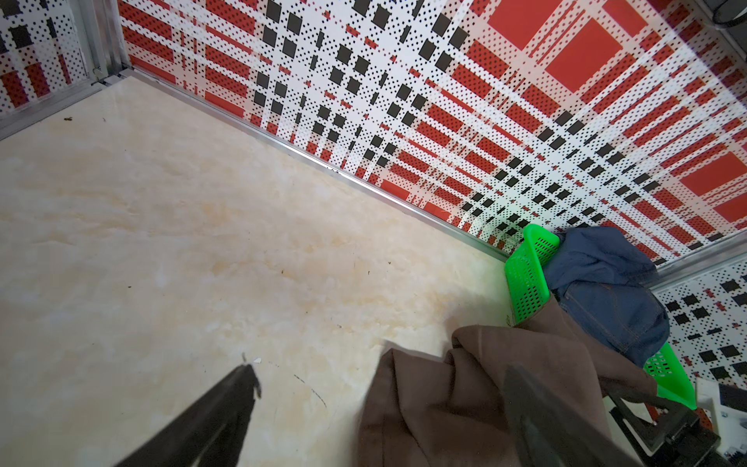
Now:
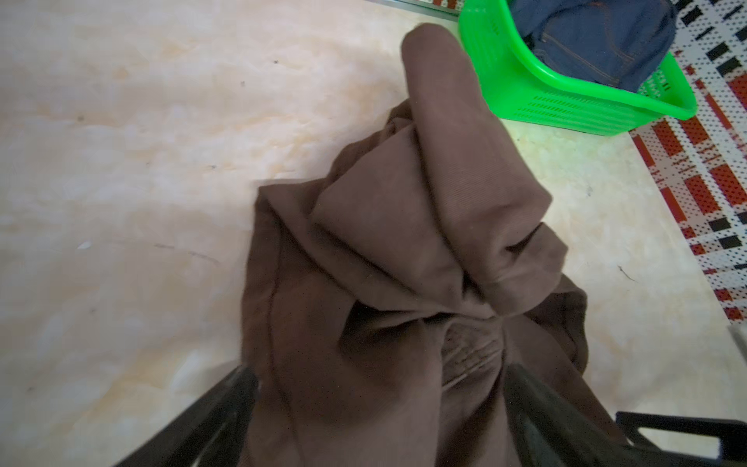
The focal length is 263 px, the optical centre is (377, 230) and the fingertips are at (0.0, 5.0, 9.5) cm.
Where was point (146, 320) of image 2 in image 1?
[272, 436]
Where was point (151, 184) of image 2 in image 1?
[304, 328]
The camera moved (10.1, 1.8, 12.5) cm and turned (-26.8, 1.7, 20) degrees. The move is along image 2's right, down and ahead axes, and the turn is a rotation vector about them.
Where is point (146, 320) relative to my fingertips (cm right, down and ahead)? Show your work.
In image 1: (272, 436)
Lens distortion: small
Corrected for the turn = (272, 436) rotated by (26.8, -1.7, -20) degrees = (329, 303)
Parallax in x = 329 - 146 = 183 px
Pixels from centre = 329 - 377 = -48 px
Depth = (focal length × move right - pixels from centre × move ahead) / parallax = (263 × 10.1 - (-48) × 12.5) / 183 = (2656.3 - (-600)) / 183 = 3256.3 / 183 = 17.8 cm
Right of the camera ≈ -15.7 cm
Down from the camera ≈ 5.7 cm
Offset = (right, down, depth) - fingertips = (-15.7, 5.7, 17.8) - (0.0, 5.0, 9.5) = (-15.7, 0.7, 8.3) cm
Between the fingers? no
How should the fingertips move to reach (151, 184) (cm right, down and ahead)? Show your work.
In image 1: (304, 328)
Lens distortion: small
Corrected for the turn = (304, 328) rotated by (26.8, -1.7, -20) degrees = (316, 222)
Parallax in x = 316 - 151 = 165 px
Pixels from centre = 316 - 377 = -61 px
Depth = (focal length × move right - pixels from centre × move ahead) / parallax = (263 × 10.1 - (-61) × 12.5) / 165 = (2656.3 - (-762.5)) / 165 = 3418.8 / 165 = 20.7 cm
Right of the camera ≈ -17.9 cm
Down from the camera ≈ -3.4 cm
Offset = (right, down, depth) - fingertips = (-17.9, -3.4, 20.7) - (0.0, 5.0, 9.5) = (-17.9, -8.4, 11.2) cm
Between the fingers? no
